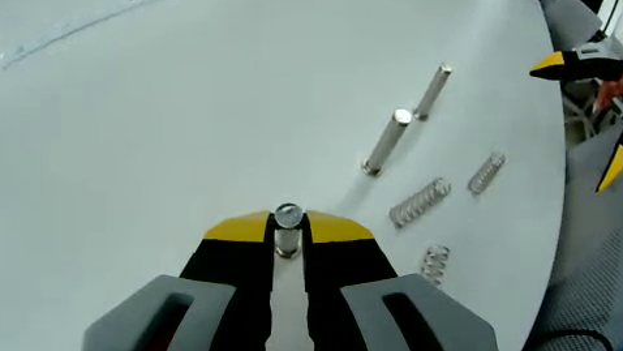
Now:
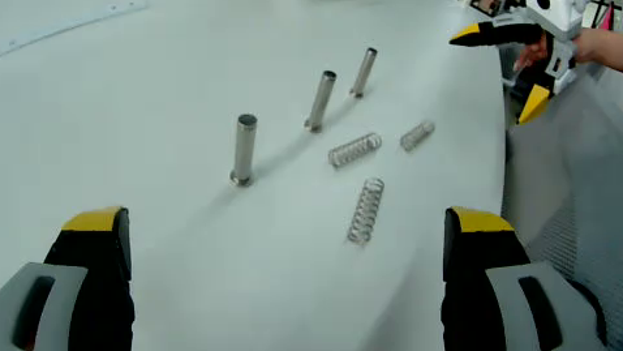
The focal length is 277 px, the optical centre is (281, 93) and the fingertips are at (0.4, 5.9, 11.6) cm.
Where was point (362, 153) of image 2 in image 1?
[429, 204]
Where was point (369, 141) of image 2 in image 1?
[436, 190]
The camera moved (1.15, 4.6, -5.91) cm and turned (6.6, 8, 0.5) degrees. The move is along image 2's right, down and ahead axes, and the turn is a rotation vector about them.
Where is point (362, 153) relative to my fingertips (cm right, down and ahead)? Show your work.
In image 1: (429, 204)
Lens distortion: too large to triangulate
Depth by eye ≈ 22.6 cm
Right of the camera ≈ 7.0 cm
Down from the camera ≈ 5.1 cm
From the fingertips = (right, down, depth) − fingertips = (7.0, 5.1, 22.6) − (0.4, 5.9, 11.6) = (6.6, -0.8, 11.0) cm
Would the fingertips close on that exact spot? no
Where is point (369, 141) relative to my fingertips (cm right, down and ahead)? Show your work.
In image 1: (436, 190)
Lens distortion: too large to triangulate
Depth by eye ≈ 23.1 cm
Right of the camera ≈ 7.7 cm
Down from the camera ≈ 4.2 cm
From the fingertips = (right, down, depth) − fingertips = (7.7, 4.2, 23.1) − (0.4, 5.9, 11.6) = (7.3, -1.7, 11.5) cm
Would the fingertips close on that exact spot? no
